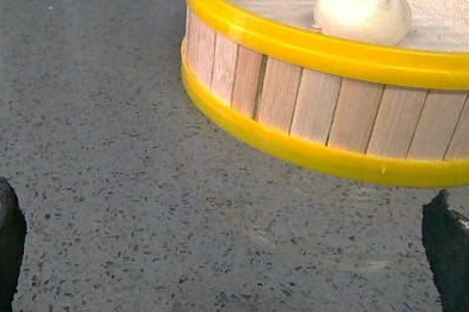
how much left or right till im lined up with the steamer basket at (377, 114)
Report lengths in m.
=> 0.079 to the right
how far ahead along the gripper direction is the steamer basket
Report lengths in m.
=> 0.102
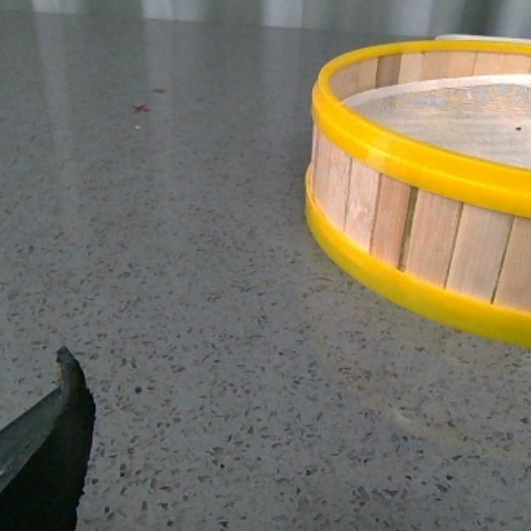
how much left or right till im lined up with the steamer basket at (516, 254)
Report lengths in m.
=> 0.070 to the right
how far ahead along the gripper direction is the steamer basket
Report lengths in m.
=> 0.108
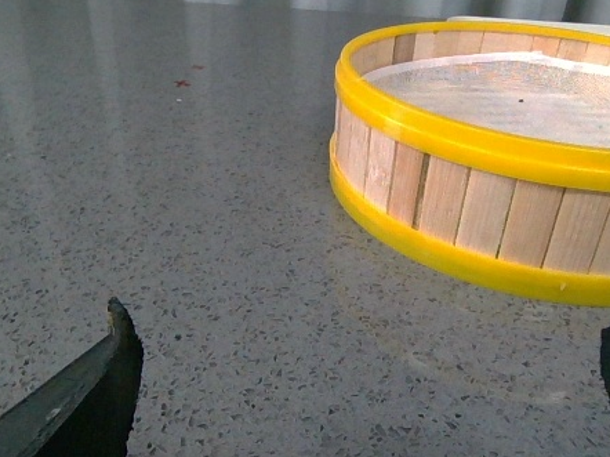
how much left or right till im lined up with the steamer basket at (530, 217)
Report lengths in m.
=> 0.073 to the right
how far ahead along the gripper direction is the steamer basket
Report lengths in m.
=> 0.106
